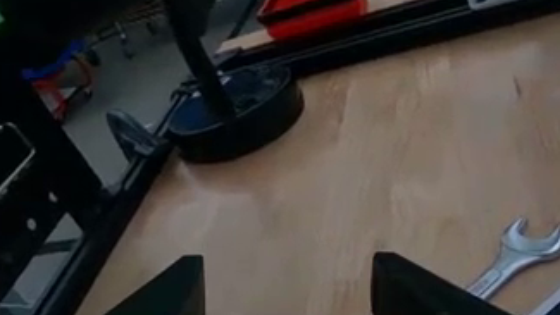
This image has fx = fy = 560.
Quick one: depth of the spot at (448,216)? [centimetres] Return JSON.
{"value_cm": 33.4}
Is the spot at (281,33) less than 30 cm from the camera? Return JSON.
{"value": false}
How do the spot at (154,214) and the spot at (366,7) compare, which is closer to the camera? Return JSON.
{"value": "spot at (154,214)"}
Find out if the spot at (102,26) is farther than 10 cm from the camera
Return JSON.
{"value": true}
What is the distance between the camera and the spot at (269,74)? [centimetres] Return JSON.
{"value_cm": 53.7}
depth of the spot at (490,107)
[centimetres] Return JSON.
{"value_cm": 41.5}
Report the point-to-point distance between the spot at (281,33) and the spot at (490,107). [centimetres] Return JSON.
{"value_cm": 28.2}
